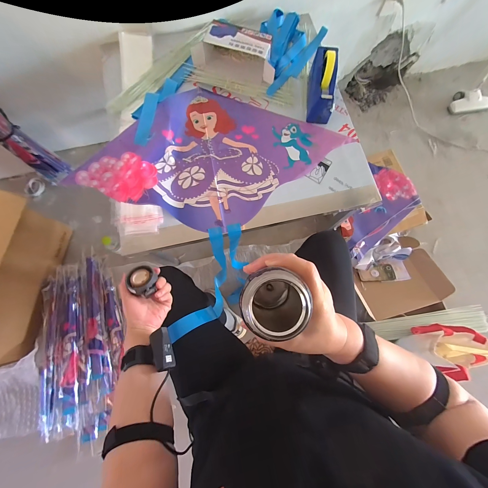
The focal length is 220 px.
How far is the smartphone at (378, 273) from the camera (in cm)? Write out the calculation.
Opposite edges: (357, 274), (394, 272)
Physical span parallel to the image plane ~ 17.3 cm
Span in pixels = sqrt((394 - 357)**2 + (274 - 272)**2) = 37 px
Depth = focal length * physical span / span in pixels = 220 * 17.3 / 37 = 102.9 cm
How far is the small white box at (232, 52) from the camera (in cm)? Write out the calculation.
Opposite edges: (191, 49), (274, 70)
Physical span parallel to the image plane ~ 28.8 cm
Span in pixels = sqrt((274 - 191)**2 + (70 - 49)**2) = 86 px
Depth = focal length * physical span / span in pixels = 220 * 28.8 / 86 = 73.7 cm
